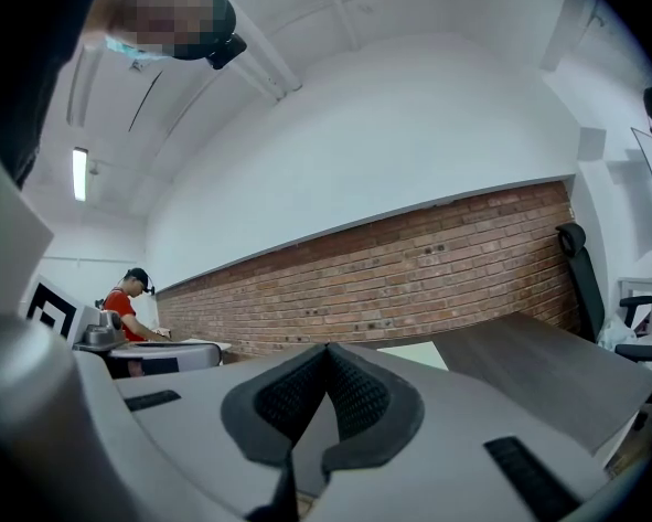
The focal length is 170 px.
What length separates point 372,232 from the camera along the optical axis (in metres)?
0.931

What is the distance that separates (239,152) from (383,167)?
1.283 meters

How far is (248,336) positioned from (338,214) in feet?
3.993

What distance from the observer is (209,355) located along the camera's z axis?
125 millimetres

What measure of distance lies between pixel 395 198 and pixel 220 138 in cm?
202.5

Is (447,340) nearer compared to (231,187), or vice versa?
(447,340)

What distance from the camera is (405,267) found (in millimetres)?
850

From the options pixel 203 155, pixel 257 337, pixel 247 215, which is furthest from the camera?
pixel 203 155

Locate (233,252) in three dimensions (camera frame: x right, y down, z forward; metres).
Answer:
(-0.716, -0.068, 1.194)

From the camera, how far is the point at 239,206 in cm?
119.1

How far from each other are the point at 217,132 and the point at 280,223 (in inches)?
68.34

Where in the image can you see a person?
[127,307]

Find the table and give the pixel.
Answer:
[541,366]

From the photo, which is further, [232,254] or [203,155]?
[203,155]

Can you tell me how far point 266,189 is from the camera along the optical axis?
3.567 ft

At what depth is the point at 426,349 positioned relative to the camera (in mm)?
535

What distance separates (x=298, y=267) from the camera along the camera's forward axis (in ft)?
3.656

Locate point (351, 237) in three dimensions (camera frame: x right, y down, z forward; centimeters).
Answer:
(15.1, -13.9, 97.9)

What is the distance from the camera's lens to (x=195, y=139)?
1.574 m
